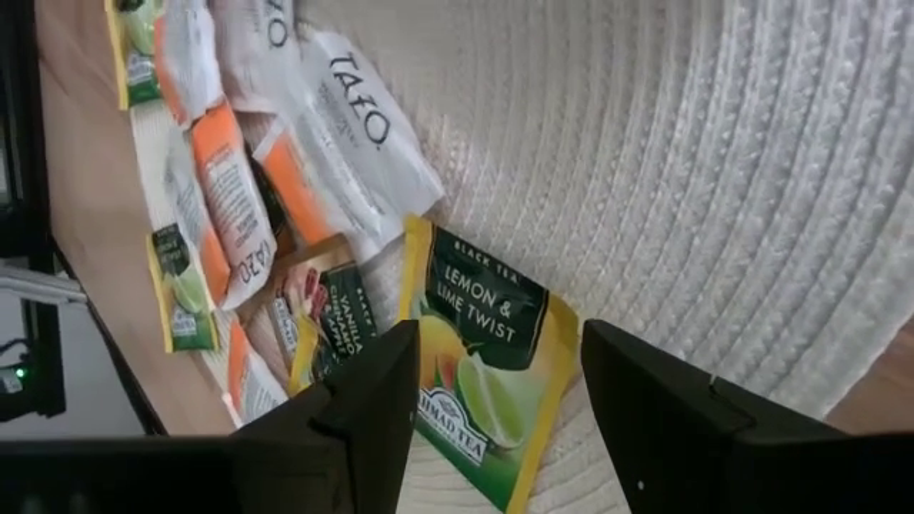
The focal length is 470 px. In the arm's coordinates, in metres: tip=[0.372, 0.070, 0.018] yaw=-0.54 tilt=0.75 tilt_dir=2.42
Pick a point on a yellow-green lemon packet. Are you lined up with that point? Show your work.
Yellow-green lemon packet: at (479, 356)
Spot straight below the gripper: (544, 323)
Gap right in the image ≈ -0.020 m
Gap up in the image ≈ -0.015 m
Image right, in the arm's axes = (cos(yaw), sin(yaw)) = (cos(-0.54), sin(-0.54)) = (0.858, -0.514)
Image up, in the arm's axes = (-sin(yaw), cos(yaw)) = (0.514, 0.858)
Move = gap right * image right + gap up * image up = -0.020 * (0.858, -0.514) + (-0.015) * (0.514, 0.858) = (-0.025, -0.003) m
Goal = tip + move = (0.372, 0.070) + (-0.025, -0.003) = (0.347, 0.067) m
Distance to move = sqrt((-0.025)^2 + (-0.003)^2) = 0.025 m
Lined up (within 0.02 m)? 0.025 >= 0.02, so no
